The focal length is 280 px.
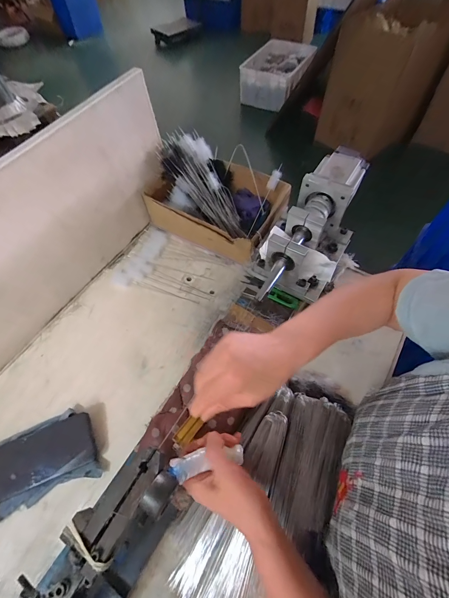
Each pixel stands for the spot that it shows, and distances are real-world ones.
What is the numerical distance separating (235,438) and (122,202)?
0.52 metres

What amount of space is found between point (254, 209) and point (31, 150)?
0.42 meters

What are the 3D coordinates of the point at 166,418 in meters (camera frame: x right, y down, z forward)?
(-0.087, 0.179, 0.415)

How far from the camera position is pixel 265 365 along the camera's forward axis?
0.27 metres

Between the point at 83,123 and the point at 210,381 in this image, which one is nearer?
the point at 210,381

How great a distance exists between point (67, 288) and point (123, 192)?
23.4cm

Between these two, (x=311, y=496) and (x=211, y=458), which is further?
(x=311, y=496)

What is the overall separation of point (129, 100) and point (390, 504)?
2.227 ft

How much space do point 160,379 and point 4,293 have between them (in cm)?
30.2

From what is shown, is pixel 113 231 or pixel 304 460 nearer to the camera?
pixel 304 460

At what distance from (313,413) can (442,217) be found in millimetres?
739

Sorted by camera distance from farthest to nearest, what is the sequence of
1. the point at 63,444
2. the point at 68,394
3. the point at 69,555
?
1. the point at 68,394
2. the point at 63,444
3. the point at 69,555

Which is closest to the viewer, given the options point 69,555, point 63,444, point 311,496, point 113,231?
point 69,555

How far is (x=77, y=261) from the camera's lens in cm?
56.0

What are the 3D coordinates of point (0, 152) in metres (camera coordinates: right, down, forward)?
(-1.711, -1.123, 2.108)

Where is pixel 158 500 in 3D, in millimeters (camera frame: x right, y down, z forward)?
(-68, 207, 283)

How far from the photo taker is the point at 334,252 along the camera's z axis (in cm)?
52.3

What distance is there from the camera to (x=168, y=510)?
1.206ft

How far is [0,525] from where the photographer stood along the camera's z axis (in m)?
0.41

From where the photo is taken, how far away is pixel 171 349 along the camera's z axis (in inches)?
20.96

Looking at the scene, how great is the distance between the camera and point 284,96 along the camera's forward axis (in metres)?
2.22

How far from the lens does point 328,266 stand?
484 mm

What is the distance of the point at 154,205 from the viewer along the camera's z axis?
606 mm
